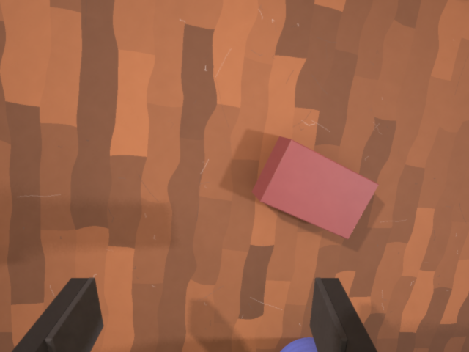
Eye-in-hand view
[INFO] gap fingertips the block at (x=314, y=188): 3.0 inches
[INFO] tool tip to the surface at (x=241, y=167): 2.8 inches
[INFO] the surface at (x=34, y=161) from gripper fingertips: 4.1 inches
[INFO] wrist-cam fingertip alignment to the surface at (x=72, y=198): 2.8 inches to the left, 1.0 inches up
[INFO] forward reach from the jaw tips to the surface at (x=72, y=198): 1.7 inches
